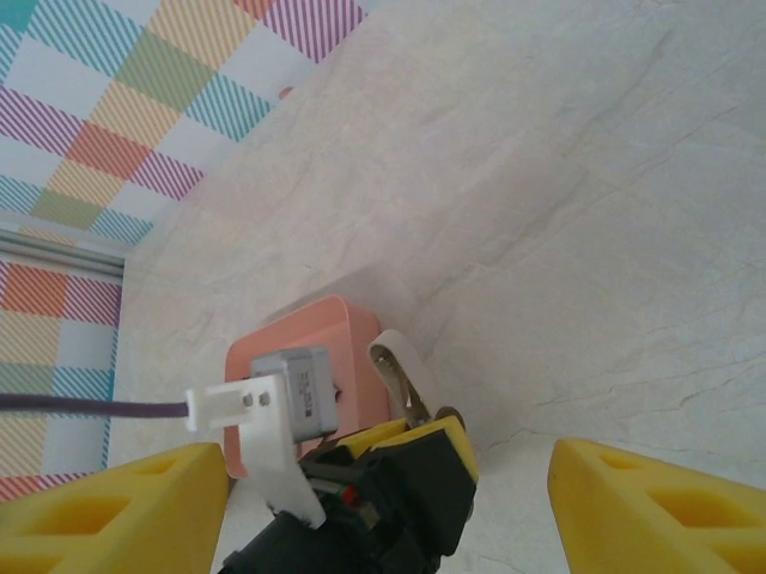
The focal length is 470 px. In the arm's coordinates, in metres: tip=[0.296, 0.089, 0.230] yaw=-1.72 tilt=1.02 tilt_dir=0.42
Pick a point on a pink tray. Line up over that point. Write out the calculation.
Pink tray: at (333, 323)
Spot straight below the gripper: (656, 455)
Offset right in the picture: about -0.244 m
Offset up in the picture: about 0.117 m
Picture right, in the arm's axes = (cos(yaw), sin(yaw)) = (cos(-1.72), sin(-1.72)) = (-0.149, -0.989)
Picture up, in the arm's axes = (-sin(yaw), cos(yaw)) = (0.989, -0.149)
Move = offset right * picture right + offset up * picture up = -0.244 * (-0.149, -0.989) + 0.117 * (0.989, -0.149) = (0.152, 0.224) m
Target = tip + move = (0.296, 0.089) + (0.152, 0.224) = (0.448, 0.313) m
Length of the move = sqrt(0.152^2 + 0.224^2) = 0.271 m
Lined up before the move (within 0.02 m)? 0.271 >= 0.02, so no
